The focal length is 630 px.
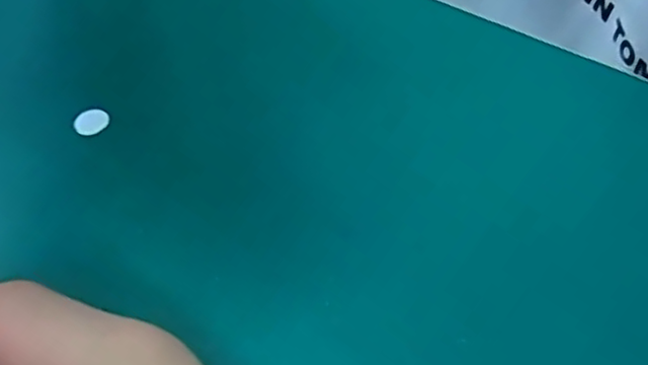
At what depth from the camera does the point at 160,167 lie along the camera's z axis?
0.633 feet

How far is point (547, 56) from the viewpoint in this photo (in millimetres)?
207

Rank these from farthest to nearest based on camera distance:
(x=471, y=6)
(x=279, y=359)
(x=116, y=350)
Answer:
(x=471, y=6)
(x=279, y=359)
(x=116, y=350)

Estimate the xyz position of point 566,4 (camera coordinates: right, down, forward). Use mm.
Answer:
(105, -77, 271)

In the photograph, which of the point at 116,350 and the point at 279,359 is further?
the point at 279,359

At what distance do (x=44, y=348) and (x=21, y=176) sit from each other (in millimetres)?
89

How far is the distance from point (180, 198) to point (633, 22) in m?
0.180

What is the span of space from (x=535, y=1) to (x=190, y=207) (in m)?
0.181

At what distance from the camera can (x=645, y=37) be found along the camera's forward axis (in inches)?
9.13

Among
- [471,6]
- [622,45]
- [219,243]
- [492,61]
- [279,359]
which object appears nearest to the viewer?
[279,359]

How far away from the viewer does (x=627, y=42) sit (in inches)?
9.61

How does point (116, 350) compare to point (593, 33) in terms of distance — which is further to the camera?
point (593, 33)

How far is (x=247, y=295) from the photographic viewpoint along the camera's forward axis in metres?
0.182

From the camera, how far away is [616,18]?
0.250m

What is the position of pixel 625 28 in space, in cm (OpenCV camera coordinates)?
(11.7, -6.0, 24.4)

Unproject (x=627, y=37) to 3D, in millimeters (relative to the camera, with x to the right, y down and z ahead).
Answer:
(118, -56, 243)

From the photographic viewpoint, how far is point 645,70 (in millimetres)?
239

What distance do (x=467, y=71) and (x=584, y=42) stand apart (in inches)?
3.77

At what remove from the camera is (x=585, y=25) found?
27.0 centimetres

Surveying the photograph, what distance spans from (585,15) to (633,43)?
0.033m

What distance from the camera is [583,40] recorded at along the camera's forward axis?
10.94 inches

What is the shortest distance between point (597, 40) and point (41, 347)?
0.820 feet

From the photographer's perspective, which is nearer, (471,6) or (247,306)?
(247,306)
